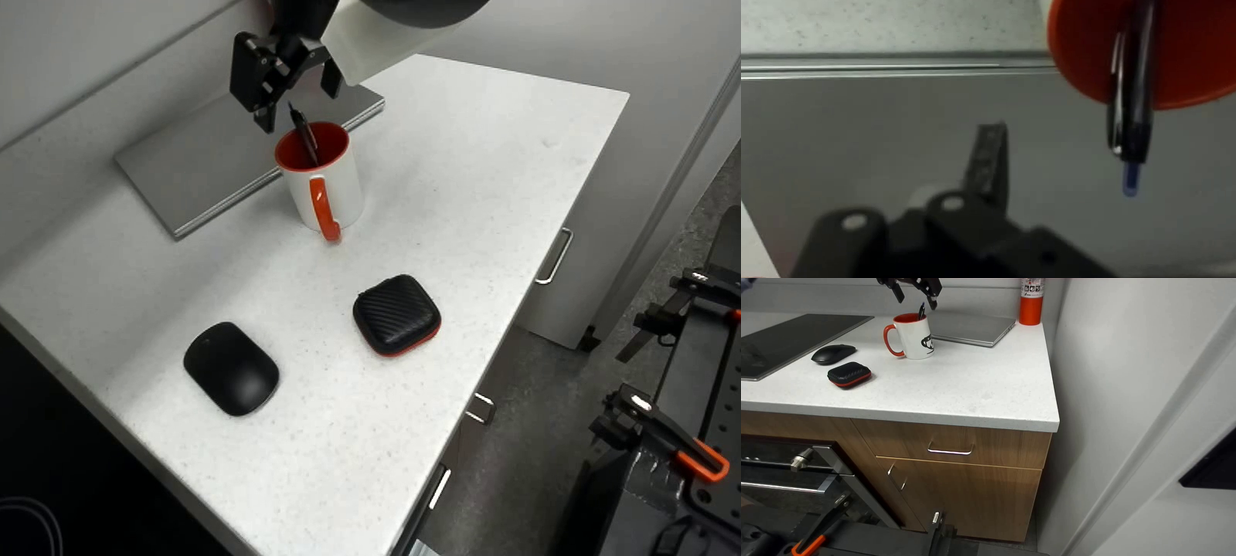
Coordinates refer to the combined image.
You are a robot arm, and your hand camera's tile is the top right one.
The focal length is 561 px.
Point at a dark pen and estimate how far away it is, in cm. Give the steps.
Pixel: (1139, 53)
Opposite edges: (1113, 50), (1154, 54)
Apparent span = √((1154 − 1113)² + (54 − 50)²) = 41 px
Actual span ≈ 1.3 cm
Distance from the camera = focal length × actual span / apparent span = 561 × 1.3 / 41 = 17.8 cm
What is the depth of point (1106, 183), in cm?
36.5
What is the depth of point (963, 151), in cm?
32.1
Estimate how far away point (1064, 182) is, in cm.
35.7
